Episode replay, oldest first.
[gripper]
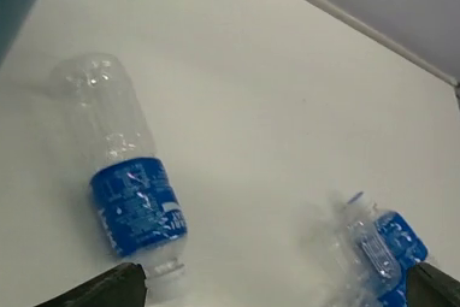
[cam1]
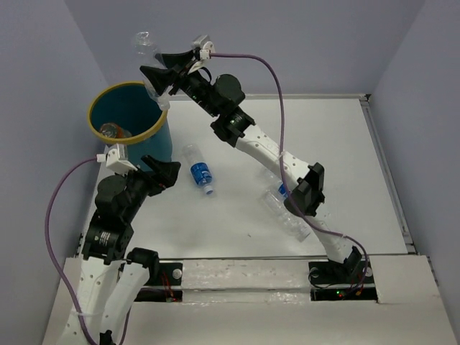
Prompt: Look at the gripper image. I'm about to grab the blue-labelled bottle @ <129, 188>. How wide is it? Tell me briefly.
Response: Around 5.7 cm, I'd say.

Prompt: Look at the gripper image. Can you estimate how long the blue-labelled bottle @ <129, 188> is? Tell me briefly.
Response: Around 23.2 cm, longest side.

